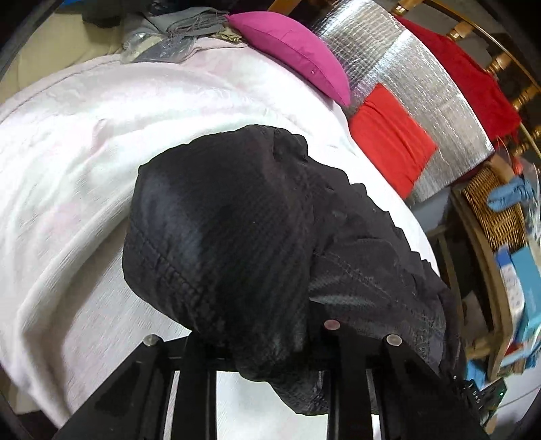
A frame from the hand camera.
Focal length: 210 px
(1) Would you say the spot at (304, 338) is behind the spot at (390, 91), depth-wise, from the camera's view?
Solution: Nope
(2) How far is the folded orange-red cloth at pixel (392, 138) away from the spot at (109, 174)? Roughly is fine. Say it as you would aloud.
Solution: Eight hundred sixty-nine millimetres
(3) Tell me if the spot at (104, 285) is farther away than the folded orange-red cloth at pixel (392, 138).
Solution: Nope
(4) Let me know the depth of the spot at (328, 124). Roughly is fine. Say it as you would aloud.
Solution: Four hundred fifty-four millimetres
